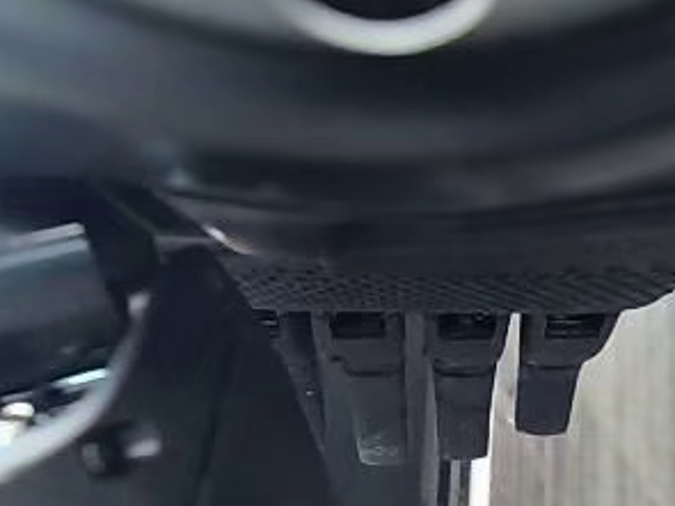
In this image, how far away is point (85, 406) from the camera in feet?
0.17

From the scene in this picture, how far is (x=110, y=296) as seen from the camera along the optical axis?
54 mm

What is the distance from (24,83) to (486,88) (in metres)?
0.03

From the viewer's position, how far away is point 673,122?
53 millimetres

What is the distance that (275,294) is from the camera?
9.0 centimetres

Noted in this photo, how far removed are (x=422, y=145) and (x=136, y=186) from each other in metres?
0.02

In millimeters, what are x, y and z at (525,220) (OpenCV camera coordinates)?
(16, -3, 60)

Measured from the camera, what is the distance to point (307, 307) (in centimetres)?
9.4

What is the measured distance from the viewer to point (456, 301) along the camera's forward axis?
8.7 cm

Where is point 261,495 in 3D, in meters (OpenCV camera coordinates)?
(-0.007, 0.021, 0.060)

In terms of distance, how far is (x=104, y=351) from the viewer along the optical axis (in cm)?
5.4

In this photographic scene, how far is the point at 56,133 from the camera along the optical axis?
55 mm

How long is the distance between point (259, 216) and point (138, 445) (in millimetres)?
21

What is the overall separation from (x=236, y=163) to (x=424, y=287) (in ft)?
0.11

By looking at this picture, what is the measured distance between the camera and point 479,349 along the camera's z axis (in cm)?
13.8

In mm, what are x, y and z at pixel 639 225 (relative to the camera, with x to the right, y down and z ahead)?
(27, -3, 61)

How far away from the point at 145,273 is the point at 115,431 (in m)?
0.01

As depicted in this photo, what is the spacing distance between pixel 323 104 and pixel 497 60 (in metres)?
0.01
